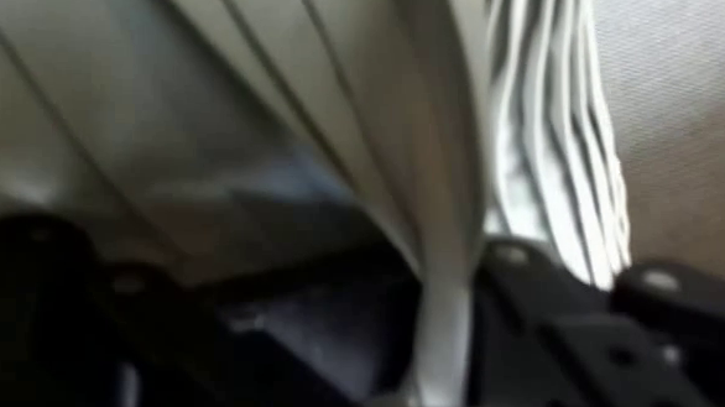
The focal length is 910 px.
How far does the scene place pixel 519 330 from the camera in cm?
11.8

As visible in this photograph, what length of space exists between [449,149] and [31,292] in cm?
6.6

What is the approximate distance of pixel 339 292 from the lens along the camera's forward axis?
0.420 feet

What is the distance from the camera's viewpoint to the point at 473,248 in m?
0.138

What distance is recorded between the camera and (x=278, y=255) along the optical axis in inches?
5.65

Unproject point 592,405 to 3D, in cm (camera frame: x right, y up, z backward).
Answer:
(2.3, -2.0, -9.9)

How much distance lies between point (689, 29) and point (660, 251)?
3.24 inches

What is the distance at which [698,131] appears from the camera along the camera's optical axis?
1.111 ft

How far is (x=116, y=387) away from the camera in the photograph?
0.324ft

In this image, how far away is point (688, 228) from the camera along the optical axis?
0.352 metres

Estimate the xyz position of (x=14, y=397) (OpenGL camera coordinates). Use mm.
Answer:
(-36, -20, -92)

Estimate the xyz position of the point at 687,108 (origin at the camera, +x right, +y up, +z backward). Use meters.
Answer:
(0.110, 0.034, -0.333)

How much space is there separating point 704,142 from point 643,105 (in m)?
0.031

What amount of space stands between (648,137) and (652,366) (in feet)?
0.794

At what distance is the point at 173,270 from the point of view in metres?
0.139

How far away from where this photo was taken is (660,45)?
317mm
